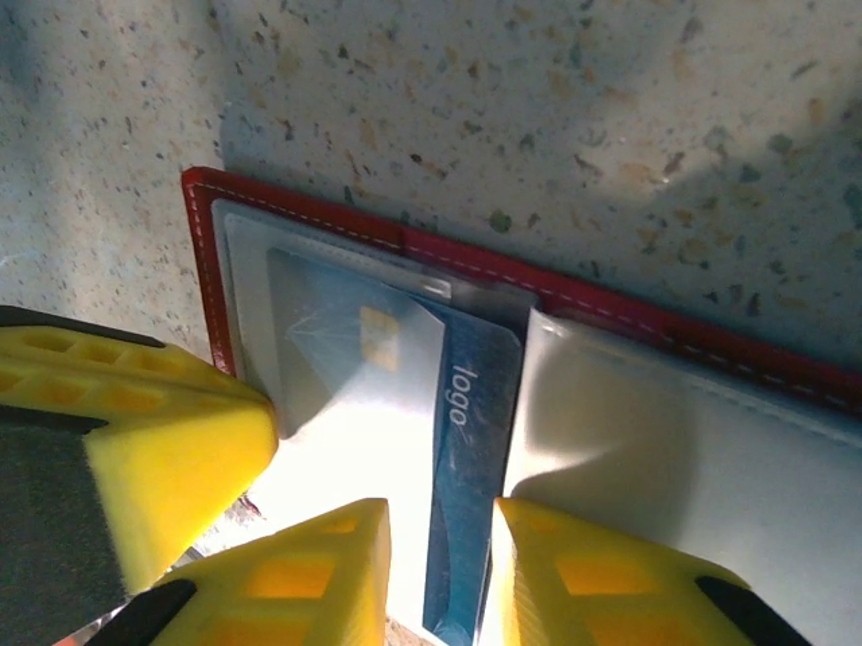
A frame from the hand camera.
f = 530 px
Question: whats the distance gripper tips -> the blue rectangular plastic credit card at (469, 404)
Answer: The fingertips are 2.2 cm from the blue rectangular plastic credit card at (469, 404).

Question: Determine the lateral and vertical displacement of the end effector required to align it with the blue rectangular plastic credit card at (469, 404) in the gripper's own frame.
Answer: The in-plane displacement from the gripper axis to the blue rectangular plastic credit card at (469, 404) amounts to 0.5 cm to the right and 2.1 cm up.

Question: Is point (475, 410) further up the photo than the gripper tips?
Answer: Yes.

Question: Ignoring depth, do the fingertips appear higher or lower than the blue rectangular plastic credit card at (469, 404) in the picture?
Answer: The fingertips are lower in the picture.

